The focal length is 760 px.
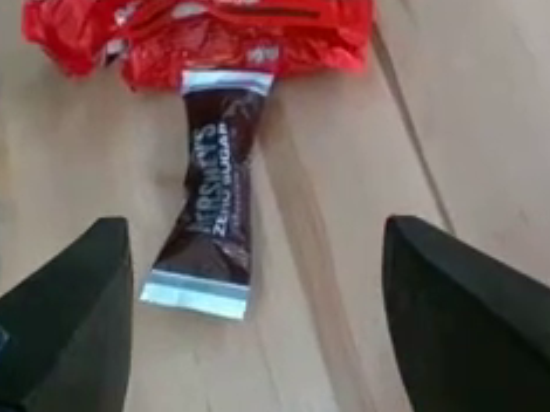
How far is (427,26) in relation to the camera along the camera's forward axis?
236 mm

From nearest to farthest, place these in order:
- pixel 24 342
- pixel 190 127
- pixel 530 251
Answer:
pixel 24 342 → pixel 530 251 → pixel 190 127

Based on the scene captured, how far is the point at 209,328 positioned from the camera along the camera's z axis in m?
0.227

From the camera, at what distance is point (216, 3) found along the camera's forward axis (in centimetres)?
23.2

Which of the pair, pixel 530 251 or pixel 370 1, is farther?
pixel 370 1

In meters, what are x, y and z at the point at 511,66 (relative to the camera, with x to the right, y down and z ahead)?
(0.068, -0.041, 0.225)

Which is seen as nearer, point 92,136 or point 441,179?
point 441,179

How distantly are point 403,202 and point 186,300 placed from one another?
0.223 ft

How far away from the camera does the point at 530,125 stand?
0.721 feet

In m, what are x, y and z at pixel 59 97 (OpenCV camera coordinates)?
(-0.077, -0.039, 0.264)

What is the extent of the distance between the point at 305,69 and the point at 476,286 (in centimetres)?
15.8

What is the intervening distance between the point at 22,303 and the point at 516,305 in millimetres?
50

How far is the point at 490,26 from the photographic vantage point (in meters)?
0.230

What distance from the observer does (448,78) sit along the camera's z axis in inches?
9.03

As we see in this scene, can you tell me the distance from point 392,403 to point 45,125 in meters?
0.147

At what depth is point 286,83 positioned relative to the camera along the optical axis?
0.242 m

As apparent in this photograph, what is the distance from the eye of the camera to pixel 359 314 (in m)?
0.218
